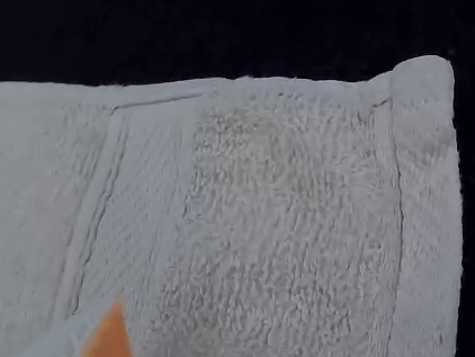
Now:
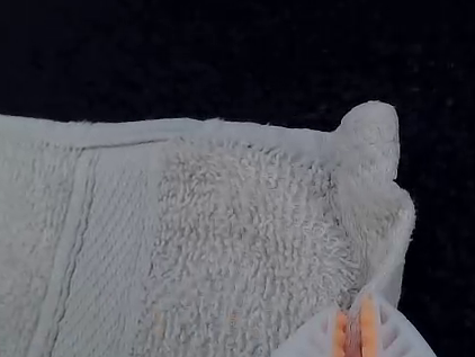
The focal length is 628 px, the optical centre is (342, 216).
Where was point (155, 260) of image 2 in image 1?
[189, 204]
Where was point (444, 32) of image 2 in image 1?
out of view
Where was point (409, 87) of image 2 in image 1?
[414, 39]
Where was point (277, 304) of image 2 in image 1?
[306, 234]
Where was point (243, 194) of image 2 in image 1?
[268, 137]
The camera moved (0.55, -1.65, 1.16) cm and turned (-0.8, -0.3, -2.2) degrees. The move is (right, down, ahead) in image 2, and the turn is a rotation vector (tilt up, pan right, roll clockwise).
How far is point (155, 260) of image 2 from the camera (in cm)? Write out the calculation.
Match in image 1: (189, 204)
Lens distortion: too large to triangulate
Depth by eye ≈ 12.9 cm
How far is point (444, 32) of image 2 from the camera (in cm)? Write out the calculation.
Match in image 1: out of view, so can't triangulate
Depth by eye ≈ 14.3 cm
